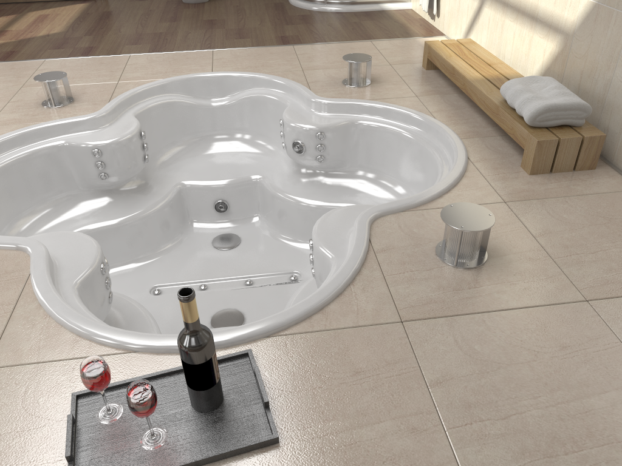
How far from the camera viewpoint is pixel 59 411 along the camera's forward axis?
116 cm

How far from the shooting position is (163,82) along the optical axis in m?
2.83

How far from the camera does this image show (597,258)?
1.56m

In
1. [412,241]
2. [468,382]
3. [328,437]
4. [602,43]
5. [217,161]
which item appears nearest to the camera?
[328,437]

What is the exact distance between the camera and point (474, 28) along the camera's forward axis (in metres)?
3.09

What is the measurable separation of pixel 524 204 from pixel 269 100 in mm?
1530

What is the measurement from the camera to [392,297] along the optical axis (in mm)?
1441

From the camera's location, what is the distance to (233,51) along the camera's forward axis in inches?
130

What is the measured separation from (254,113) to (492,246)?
68.0 inches

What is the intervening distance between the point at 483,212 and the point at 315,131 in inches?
45.3

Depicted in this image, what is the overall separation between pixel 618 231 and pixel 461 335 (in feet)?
2.38

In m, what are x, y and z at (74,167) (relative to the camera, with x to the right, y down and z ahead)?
(-1.08, -0.30, 2.47)

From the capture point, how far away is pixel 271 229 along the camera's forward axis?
281 cm

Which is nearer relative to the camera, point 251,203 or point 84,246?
point 84,246

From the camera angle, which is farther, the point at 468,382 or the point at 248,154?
the point at 248,154

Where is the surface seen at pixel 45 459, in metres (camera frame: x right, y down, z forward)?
(-0.52, 0.45, 1.07)

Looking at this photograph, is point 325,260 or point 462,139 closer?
point 325,260

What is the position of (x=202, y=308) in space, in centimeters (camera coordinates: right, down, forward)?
(-47, 33, 235)

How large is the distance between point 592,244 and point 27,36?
147 inches

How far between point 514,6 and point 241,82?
1432mm

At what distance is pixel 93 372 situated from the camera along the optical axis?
1.04 meters

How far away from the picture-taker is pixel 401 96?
264cm

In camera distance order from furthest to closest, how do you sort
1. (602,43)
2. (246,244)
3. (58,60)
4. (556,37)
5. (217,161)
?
(58,60), (217,161), (246,244), (556,37), (602,43)
